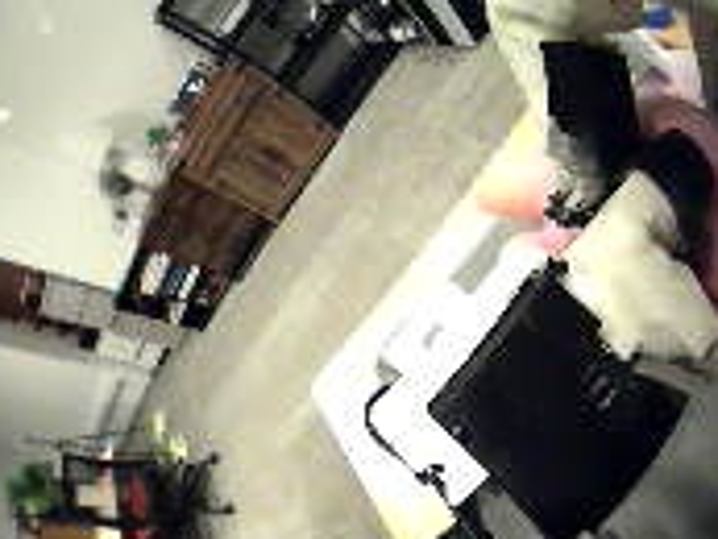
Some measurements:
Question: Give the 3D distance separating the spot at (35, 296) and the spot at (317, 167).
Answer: 263 cm.

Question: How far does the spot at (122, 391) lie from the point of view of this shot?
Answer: 253 cm.

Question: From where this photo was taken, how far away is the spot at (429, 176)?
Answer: 152 cm.

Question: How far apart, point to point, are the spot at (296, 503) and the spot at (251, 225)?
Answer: 182 cm.

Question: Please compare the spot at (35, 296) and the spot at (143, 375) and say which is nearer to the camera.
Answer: The spot at (35, 296).

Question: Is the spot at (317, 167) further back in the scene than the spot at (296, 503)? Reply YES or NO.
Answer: YES.

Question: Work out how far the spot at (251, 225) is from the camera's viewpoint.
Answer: 218 cm.

